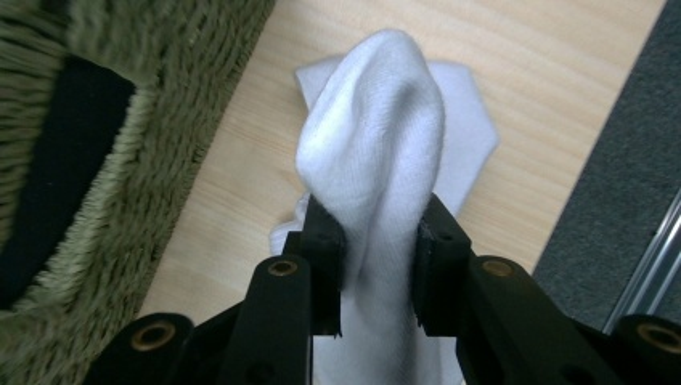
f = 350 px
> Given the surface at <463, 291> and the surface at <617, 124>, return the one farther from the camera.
The surface at <617, 124>
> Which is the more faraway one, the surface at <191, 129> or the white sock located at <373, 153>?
The surface at <191, 129>
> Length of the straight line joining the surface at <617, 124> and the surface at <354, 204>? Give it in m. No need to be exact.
Approx. 0.95 metres
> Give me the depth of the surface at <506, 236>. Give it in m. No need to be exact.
Approx. 0.19 metres
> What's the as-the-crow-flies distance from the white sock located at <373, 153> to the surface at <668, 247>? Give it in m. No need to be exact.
Approx. 1.06 metres
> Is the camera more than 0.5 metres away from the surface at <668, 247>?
Yes
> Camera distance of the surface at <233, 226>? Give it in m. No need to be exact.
Approx. 0.19 metres
